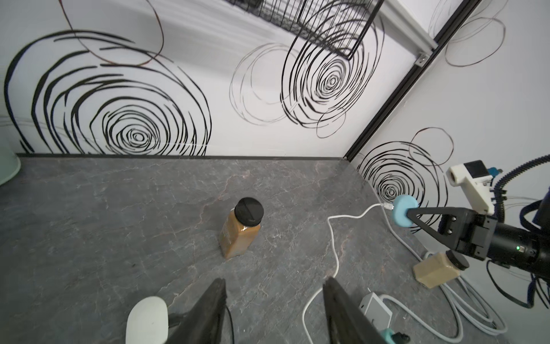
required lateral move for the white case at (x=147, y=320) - Left.
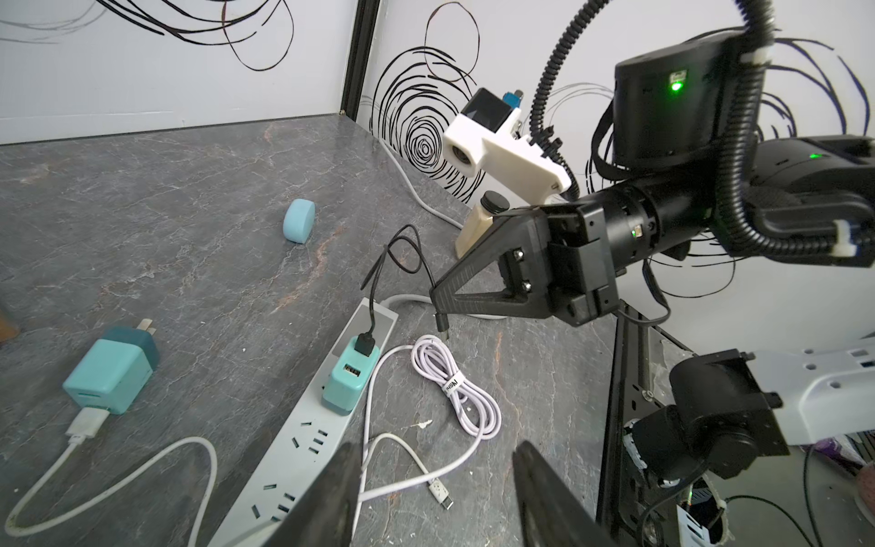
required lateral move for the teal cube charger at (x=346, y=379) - Left.
